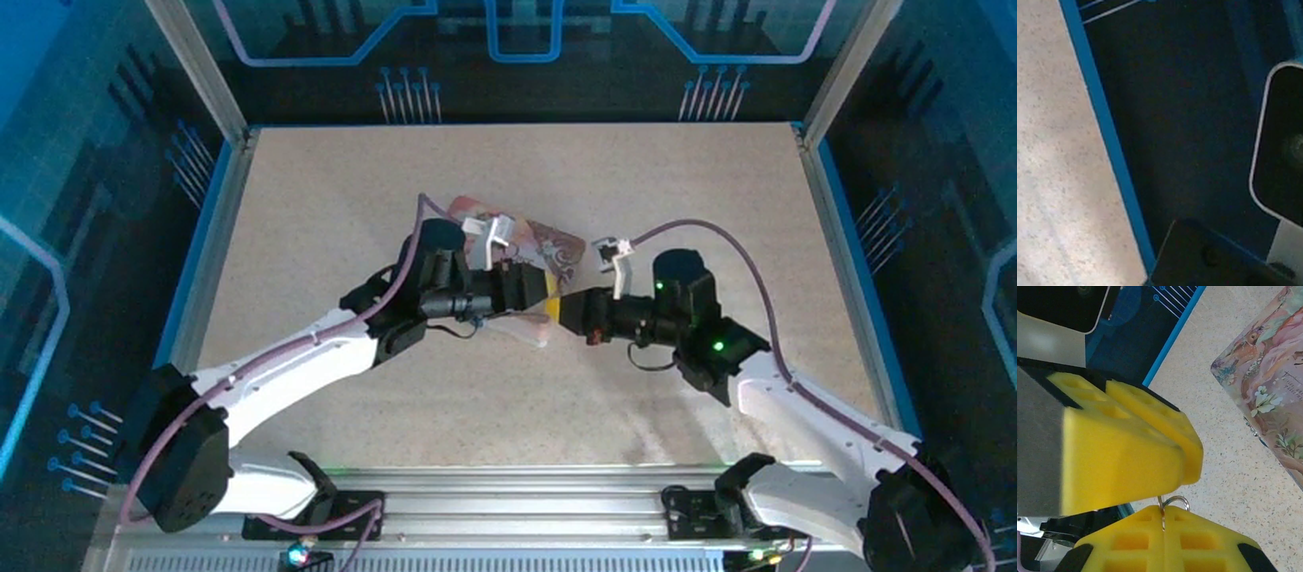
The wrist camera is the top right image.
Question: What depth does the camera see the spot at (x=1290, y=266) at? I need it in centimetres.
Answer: 16.1 cm

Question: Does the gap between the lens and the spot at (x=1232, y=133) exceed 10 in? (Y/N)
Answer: Y

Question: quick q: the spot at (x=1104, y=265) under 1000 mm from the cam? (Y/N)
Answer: Y

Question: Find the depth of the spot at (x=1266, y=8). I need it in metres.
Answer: 0.636 m

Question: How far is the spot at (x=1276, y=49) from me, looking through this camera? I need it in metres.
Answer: 0.641 m

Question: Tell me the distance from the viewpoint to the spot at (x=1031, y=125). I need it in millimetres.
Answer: 503 mm

